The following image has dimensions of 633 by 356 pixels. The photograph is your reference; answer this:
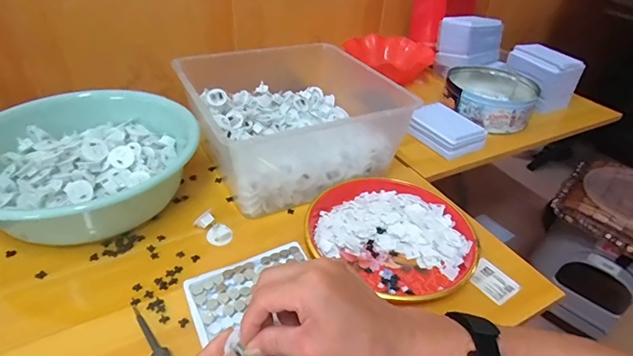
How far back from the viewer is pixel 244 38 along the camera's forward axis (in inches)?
40.38

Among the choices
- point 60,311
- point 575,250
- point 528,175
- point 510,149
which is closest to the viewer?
point 60,311

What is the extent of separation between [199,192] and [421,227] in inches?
12.87

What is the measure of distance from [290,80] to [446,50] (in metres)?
0.38

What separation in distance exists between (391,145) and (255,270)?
30.6cm

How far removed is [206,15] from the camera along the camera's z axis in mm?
962

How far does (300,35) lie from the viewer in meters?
1.10

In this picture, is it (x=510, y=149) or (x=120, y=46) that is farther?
(x=120, y=46)

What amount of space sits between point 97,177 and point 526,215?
1.47 m

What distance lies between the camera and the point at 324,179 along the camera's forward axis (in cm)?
58.3

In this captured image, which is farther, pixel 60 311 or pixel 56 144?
pixel 56 144

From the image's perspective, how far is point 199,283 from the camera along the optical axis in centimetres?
41.3

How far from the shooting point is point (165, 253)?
19.74 inches

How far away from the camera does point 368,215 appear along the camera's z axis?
0.56 metres

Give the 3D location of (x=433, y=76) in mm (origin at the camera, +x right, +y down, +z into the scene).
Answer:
(291, -252, 1005)

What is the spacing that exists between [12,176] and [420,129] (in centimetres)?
64.4

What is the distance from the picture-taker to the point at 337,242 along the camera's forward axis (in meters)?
0.52

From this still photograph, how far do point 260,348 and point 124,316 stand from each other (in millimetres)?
197

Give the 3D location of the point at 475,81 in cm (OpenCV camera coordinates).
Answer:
(36.3, -22.1, 92.0)

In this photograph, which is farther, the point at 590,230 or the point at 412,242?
the point at 590,230

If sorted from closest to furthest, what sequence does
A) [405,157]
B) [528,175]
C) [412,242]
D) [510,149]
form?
[412,242] < [405,157] < [510,149] < [528,175]

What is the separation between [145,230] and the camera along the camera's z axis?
527 mm

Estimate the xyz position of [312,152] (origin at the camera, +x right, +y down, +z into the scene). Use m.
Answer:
(-0.006, -0.041, 0.638)
